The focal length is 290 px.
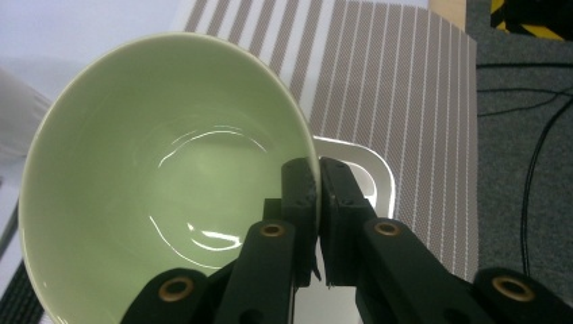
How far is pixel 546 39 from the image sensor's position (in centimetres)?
104.1

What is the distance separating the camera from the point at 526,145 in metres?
0.909

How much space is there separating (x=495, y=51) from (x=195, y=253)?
4.137 feet

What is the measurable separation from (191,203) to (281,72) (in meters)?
0.143

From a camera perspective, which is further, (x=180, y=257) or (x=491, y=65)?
(x=491, y=65)

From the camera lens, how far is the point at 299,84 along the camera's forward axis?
0.252 m

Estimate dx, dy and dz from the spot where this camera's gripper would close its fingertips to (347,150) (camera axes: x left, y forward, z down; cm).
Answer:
(-3.8, 11.4, -1.6)

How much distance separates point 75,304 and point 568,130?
1268mm

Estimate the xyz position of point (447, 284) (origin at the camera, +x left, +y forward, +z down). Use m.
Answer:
(-0.029, 0.053, 0.022)

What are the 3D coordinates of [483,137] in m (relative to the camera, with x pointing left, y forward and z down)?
(-0.626, 0.929, -0.082)

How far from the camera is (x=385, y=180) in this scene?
0.216 m

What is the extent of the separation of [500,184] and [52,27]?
3.500 ft

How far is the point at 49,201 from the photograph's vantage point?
0.117 metres

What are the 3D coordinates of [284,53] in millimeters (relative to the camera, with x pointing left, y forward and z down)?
(2, 263, -98)

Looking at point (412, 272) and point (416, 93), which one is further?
point (416, 93)

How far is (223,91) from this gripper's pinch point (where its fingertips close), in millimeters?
64

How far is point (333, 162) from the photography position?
4.16 inches

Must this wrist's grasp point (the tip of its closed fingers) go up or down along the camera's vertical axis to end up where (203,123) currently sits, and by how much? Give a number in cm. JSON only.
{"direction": "up", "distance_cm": 2.9}

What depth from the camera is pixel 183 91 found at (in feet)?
0.478

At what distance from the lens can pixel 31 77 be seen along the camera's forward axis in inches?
10.72

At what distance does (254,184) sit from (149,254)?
0.069 metres

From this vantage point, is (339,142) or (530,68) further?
(530,68)

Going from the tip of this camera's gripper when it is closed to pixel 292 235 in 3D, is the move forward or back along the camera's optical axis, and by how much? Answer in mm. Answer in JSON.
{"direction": "back", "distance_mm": 44}

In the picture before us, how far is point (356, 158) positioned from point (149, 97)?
148 millimetres

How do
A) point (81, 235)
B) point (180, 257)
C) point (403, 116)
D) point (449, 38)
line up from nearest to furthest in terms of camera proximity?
point (81, 235), point (180, 257), point (403, 116), point (449, 38)

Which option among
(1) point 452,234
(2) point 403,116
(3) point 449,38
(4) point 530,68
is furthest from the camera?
(4) point 530,68

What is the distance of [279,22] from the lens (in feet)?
0.904
